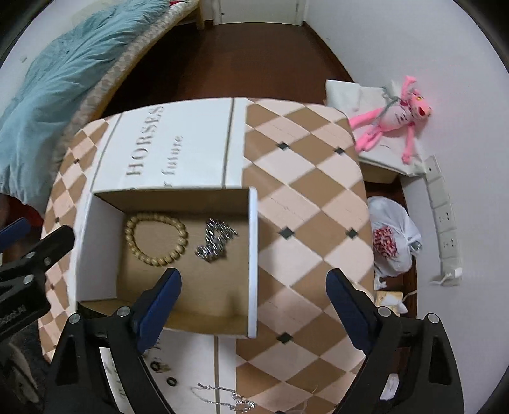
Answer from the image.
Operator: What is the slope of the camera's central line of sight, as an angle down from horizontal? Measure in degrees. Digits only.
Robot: 70
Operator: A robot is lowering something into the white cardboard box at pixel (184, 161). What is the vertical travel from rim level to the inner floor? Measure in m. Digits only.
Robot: 0.069
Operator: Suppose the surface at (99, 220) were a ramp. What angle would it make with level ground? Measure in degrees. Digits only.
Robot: 89
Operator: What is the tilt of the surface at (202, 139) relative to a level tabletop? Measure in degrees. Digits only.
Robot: 0
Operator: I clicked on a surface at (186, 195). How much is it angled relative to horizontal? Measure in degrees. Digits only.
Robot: 87
